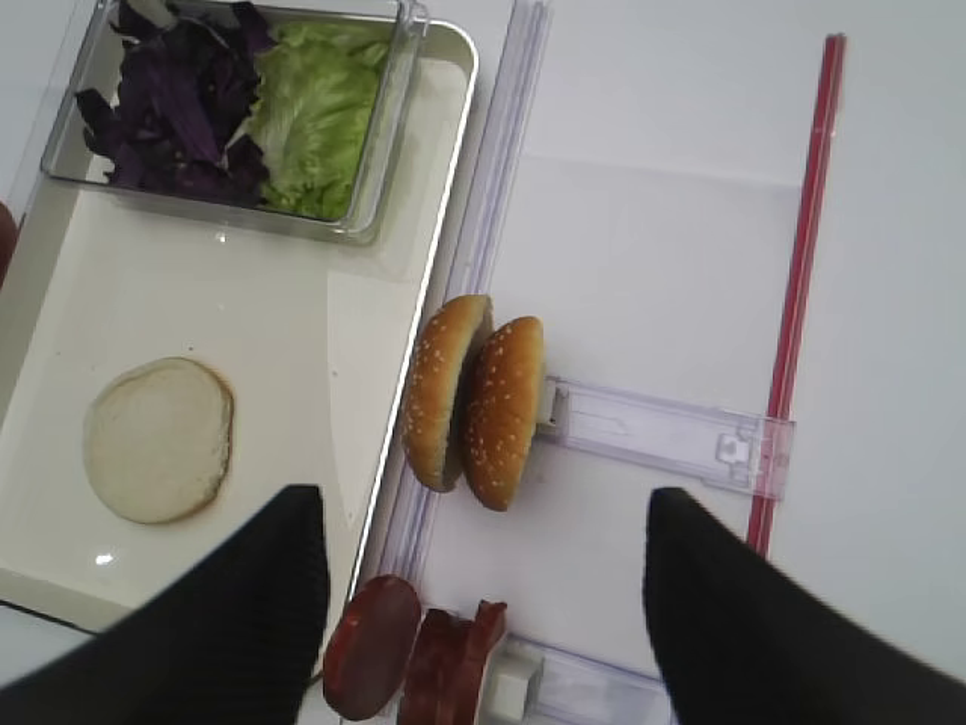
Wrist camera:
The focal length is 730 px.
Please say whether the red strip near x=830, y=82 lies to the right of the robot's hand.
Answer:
yes
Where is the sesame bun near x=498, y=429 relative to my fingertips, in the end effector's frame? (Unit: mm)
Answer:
6 mm right, then 74 mm down, then 174 mm forward
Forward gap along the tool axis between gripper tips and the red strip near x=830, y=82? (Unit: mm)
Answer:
around 318 mm
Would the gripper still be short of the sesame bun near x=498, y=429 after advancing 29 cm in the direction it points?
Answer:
no
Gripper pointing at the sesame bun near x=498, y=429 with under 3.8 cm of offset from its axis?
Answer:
no
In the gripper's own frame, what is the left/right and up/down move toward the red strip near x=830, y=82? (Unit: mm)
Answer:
185 mm right, then 56 mm up
